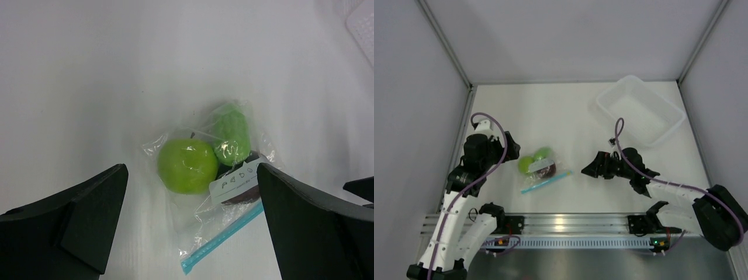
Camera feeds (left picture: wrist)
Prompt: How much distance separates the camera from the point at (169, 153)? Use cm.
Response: It's roughly 28.1 cm from the lens.

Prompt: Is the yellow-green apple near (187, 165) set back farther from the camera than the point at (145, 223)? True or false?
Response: false

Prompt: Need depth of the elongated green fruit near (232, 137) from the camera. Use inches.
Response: The elongated green fruit near (232, 137) sits about 11.5 in away.

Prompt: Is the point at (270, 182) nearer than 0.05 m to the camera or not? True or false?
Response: false

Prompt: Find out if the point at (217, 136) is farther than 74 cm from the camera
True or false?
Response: false

